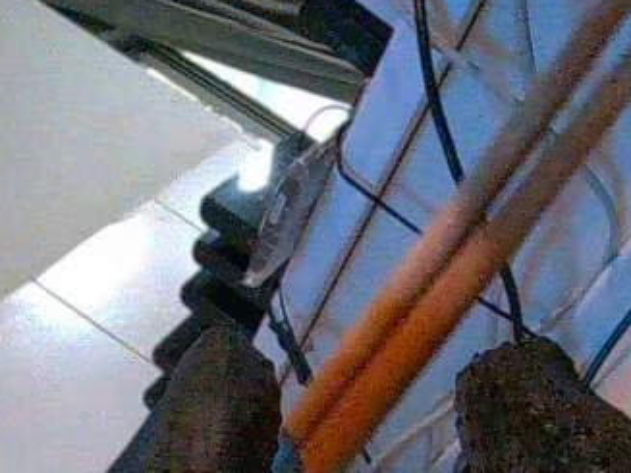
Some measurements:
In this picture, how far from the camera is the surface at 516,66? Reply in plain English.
Close to 47.0 cm.
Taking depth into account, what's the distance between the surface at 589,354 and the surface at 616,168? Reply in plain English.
13.2 cm
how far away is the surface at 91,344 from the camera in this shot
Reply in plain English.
Estimated at 102.9 cm.
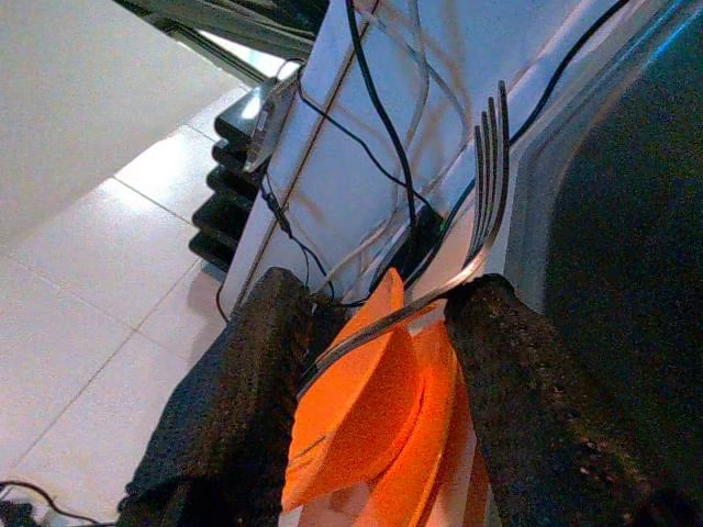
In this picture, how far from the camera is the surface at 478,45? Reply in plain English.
Close to 41.4 cm.
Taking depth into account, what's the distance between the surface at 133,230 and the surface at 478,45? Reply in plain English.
80.1 cm
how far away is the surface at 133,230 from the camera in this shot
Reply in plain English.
Estimated at 93.7 cm.
